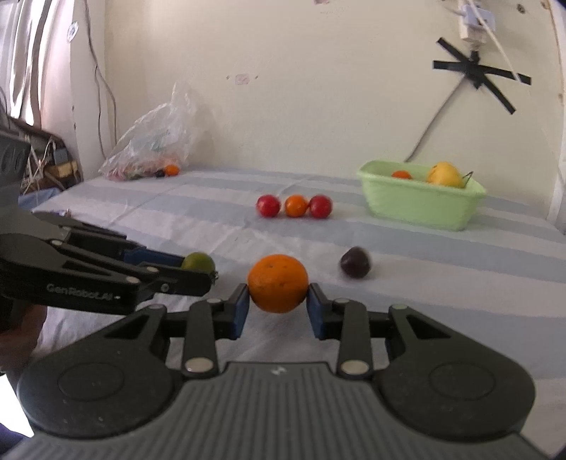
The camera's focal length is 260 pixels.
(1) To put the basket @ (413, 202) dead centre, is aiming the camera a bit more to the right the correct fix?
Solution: Yes.
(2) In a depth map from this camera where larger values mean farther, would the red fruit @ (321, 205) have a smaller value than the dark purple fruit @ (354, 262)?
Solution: No.
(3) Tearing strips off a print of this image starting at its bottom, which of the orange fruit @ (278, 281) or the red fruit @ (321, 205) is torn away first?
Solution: The orange fruit.
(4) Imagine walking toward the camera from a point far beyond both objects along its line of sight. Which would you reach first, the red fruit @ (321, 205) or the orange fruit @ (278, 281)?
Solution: The red fruit.
